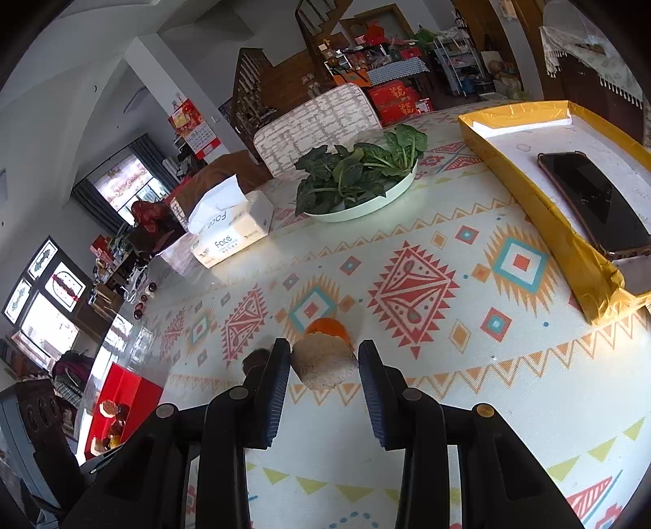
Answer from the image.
pixel [215, 150] observed depth	222.5 centimetres
less depth (the rough tan fruit near [324, 364] vs pixel [419, 392])	pixel [419, 392]
pixel [320, 206] camera depth	30.0 centimetres
pixel [390, 201] distance from lens	26.5 centimetres
pixel [319, 99]/pixel [346, 189] farther from lens	pixel [319, 99]
